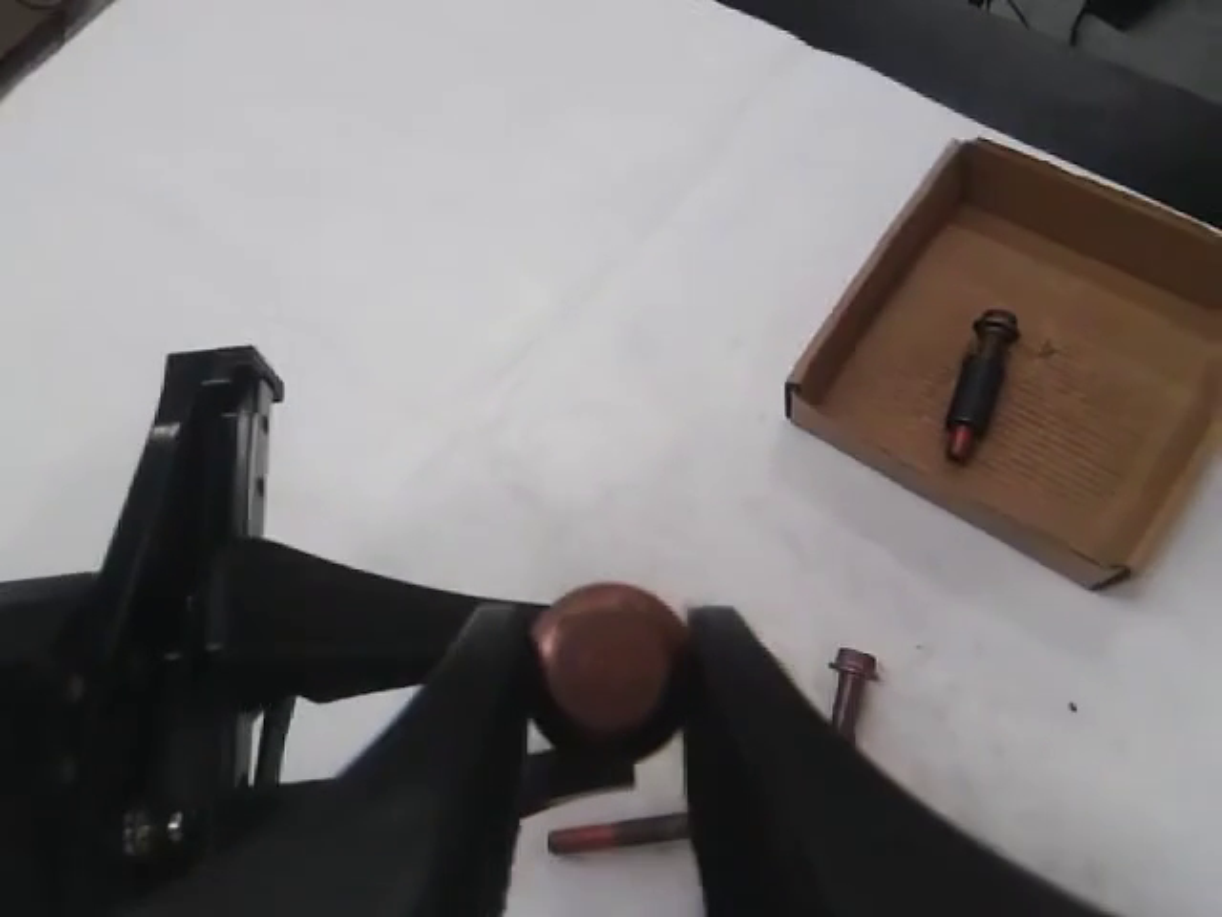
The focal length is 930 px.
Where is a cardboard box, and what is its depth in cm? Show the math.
Location: (875, 285)
Opposite edges: (949, 511), (1126, 194)
Size in the image = sqrt((1126 - 949)**2 + (511 - 194)**2) = 363 px
Real size ~ 16.3 cm
Distance from the camera = focal length * real size / size in the image = 930 * 16.3 / 363 = 41.8 cm
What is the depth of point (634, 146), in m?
0.515
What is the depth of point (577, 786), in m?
0.165
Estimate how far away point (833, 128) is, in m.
0.500
